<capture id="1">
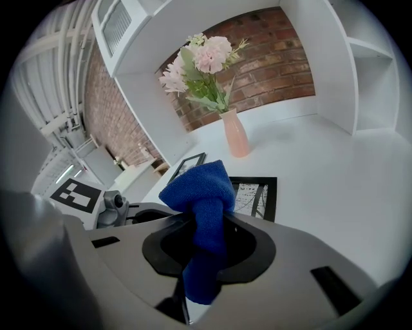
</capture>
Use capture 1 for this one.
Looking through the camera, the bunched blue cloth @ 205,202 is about 86 mm away.
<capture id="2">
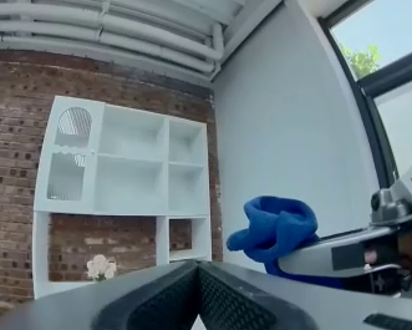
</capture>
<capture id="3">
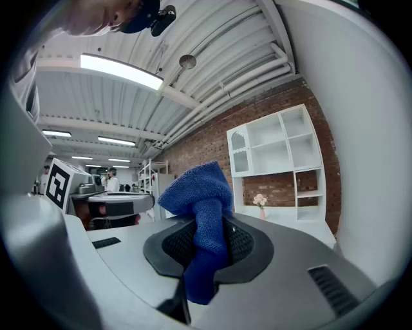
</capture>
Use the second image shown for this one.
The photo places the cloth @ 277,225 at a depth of 151 mm.
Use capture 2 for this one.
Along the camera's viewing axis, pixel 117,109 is 1042 mm out.
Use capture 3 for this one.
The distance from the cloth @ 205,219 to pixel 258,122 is 1271 mm.
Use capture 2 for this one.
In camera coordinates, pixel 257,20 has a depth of 1326 mm.
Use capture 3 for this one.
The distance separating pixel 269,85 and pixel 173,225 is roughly 1900 mm.
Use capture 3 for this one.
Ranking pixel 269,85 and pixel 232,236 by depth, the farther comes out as pixel 269,85.
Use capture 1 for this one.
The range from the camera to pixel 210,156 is 361 mm.
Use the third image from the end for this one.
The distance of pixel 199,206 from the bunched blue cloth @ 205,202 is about 6 mm.
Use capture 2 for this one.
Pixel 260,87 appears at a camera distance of 1374 mm.
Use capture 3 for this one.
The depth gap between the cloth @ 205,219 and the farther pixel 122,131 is 2211 mm.
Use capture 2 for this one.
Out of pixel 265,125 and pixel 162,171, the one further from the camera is pixel 265,125.
